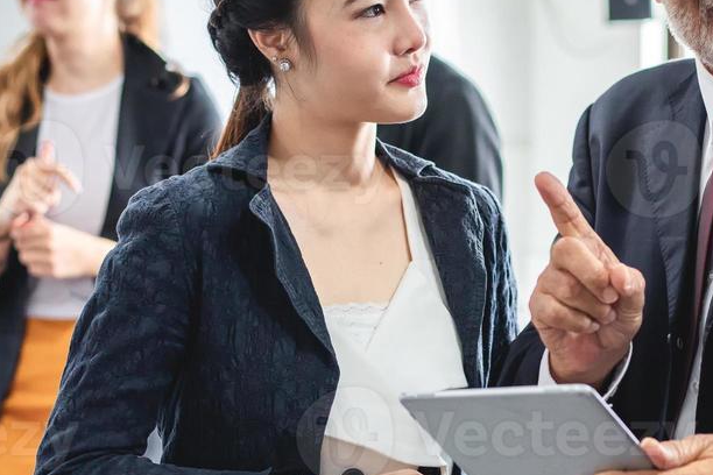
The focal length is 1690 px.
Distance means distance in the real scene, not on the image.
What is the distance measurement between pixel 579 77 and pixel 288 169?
3471 millimetres

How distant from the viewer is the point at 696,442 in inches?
64.0

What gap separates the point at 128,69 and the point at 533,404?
2.30 metres

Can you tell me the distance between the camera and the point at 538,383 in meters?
1.90

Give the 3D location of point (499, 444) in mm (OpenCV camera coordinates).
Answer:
(135, 196, 1597)

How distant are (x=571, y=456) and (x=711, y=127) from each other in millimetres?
531

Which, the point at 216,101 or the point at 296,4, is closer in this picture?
the point at 296,4

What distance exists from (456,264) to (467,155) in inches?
39.2

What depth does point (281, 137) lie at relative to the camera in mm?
2062

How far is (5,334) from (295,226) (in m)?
1.71

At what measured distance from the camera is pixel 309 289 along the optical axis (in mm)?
1907

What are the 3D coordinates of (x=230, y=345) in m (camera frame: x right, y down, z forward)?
(-0.14, 0.12, 1.89)

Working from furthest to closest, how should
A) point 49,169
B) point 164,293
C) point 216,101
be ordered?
point 216,101
point 49,169
point 164,293

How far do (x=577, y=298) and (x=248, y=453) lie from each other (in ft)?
1.37

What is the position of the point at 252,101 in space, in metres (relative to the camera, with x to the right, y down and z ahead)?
(-0.13, -0.17, 2.13)

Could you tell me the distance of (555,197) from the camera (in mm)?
1717

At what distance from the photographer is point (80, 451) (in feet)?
6.11

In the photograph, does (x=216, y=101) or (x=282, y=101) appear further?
(x=216, y=101)

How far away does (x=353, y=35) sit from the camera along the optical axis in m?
1.98

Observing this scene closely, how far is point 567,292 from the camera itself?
1.76 meters

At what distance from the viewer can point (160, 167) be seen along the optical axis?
140 inches

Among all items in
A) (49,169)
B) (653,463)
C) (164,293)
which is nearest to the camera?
(653,463)

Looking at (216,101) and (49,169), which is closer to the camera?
(49,169)
